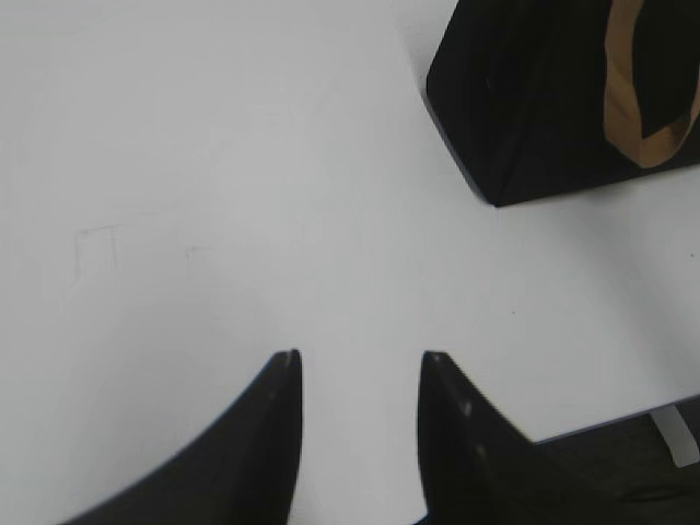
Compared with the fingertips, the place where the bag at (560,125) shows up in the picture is higher.
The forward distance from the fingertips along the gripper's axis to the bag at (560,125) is 26.6 cm.
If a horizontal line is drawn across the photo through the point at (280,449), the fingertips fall above it.
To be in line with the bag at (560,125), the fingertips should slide 13.5 cm to the right.
